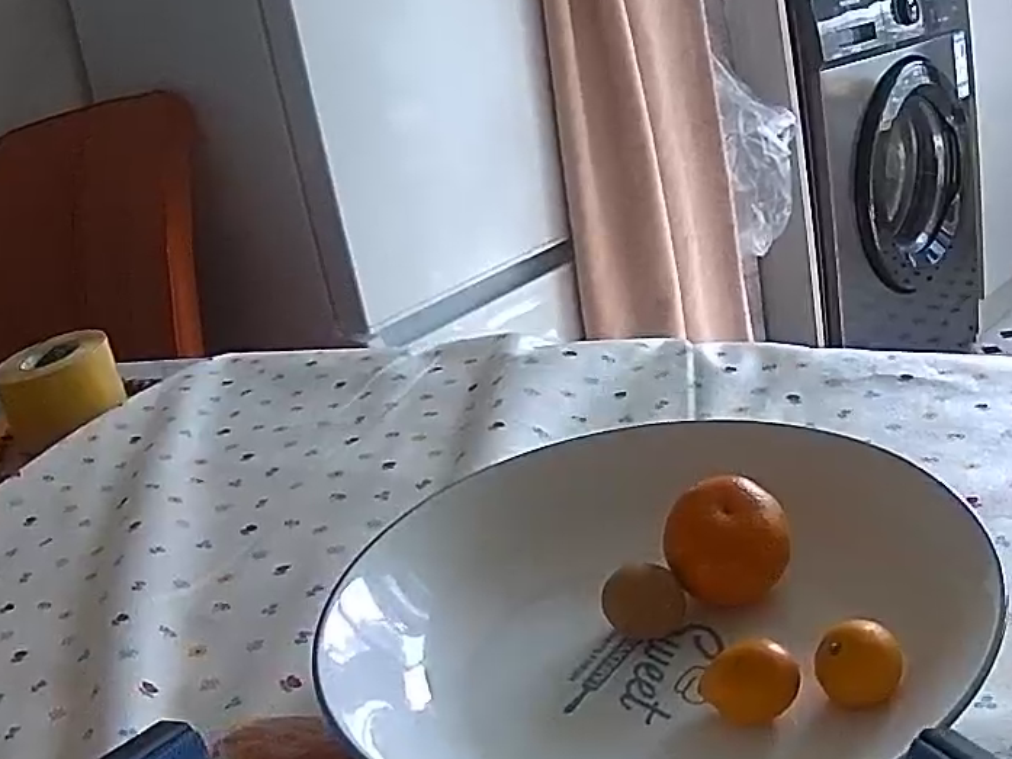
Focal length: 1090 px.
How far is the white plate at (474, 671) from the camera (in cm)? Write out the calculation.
Actual size: about 19.9 cm
Edges: (316, 676), (1004, 597)
Size in pixels = sqrt((1004 - 316)^2 + (676 - 597)^2) = 693 px
Distance = focal length * actual size / size in pixels = 1090 * 19.9 / 693 = 31.3 cm
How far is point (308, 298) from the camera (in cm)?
116.5
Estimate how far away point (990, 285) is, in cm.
220.1
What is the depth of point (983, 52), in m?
1.993
